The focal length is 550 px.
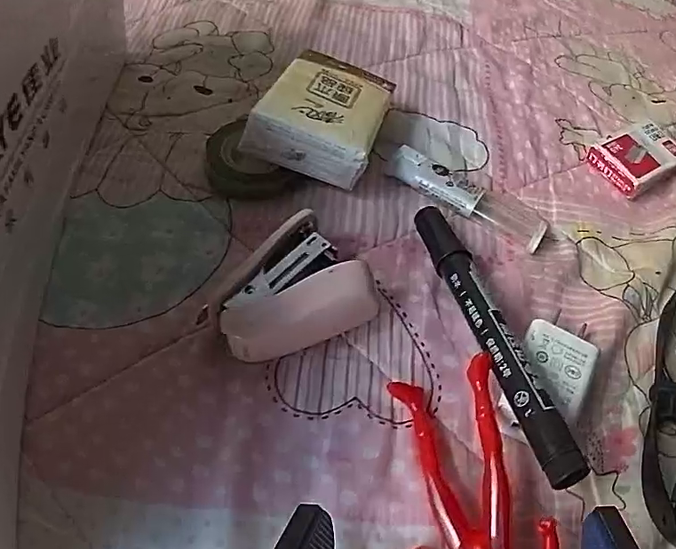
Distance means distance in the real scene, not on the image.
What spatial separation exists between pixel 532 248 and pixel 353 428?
0.122m

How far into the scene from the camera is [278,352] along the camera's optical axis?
197mm

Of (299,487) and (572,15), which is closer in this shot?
(299,487)

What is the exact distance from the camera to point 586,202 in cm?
27.0

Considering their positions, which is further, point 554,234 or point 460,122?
point 460,122

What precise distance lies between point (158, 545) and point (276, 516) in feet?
0.139

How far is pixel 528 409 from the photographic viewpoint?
17.0cm

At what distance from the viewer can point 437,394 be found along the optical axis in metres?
0.198

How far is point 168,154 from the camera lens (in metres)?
0.258

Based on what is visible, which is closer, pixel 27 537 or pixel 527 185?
pixel 27 537

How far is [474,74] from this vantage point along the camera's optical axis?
0.327 m

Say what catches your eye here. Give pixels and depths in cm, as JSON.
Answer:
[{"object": "dark tape roll", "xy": [231, 164], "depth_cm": 24.6}, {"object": "black marker", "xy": [502, 342], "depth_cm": 19.2}]

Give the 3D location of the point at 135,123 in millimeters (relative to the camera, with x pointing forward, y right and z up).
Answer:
(270, -109, 82)

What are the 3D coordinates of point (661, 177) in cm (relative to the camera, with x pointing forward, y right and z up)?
(28.0, 18.6, 6.5)

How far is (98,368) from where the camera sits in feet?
0.634

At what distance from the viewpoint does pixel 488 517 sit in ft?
0.528

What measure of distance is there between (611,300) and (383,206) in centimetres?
11.5

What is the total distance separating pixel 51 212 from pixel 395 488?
0.179 m
